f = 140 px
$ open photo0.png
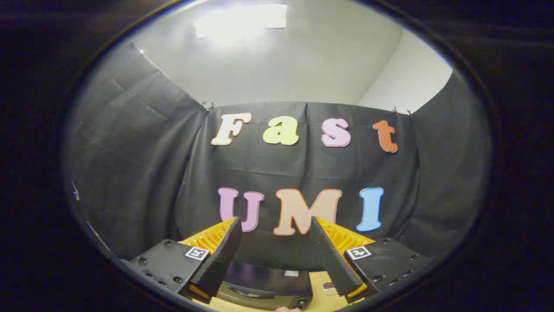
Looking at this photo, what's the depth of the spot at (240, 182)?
80.2 centimeters.
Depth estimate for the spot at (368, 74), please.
The depth is 151.1 centimeters.
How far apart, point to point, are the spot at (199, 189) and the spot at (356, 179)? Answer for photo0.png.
That's roughly 96.4 centimeters.
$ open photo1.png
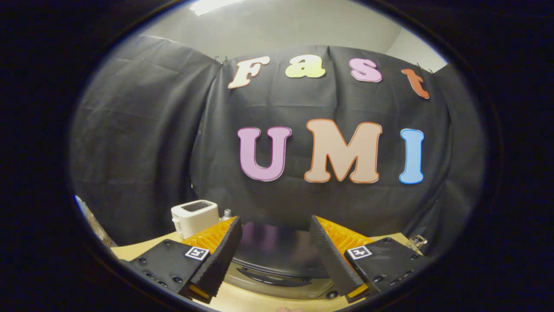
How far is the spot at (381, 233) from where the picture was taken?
Roughly 52.0 centimeters.
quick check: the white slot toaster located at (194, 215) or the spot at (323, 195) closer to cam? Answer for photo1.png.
The white slot toaster located at (194, 215), it seems.
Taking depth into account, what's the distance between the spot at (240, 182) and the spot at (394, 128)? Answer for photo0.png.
They're about 117.7 centimeters apart.
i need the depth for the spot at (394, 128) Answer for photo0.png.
Looks like 79.4 centimeters.
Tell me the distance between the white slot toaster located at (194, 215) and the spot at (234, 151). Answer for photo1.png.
I'd say 43.9 centimeters.
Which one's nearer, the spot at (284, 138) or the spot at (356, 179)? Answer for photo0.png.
The spot at (356, 179) is nearer the lens.
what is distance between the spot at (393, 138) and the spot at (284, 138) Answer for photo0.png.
approx 78.9 centimeters
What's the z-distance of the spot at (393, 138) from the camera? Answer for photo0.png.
About 76.7 centimeters.
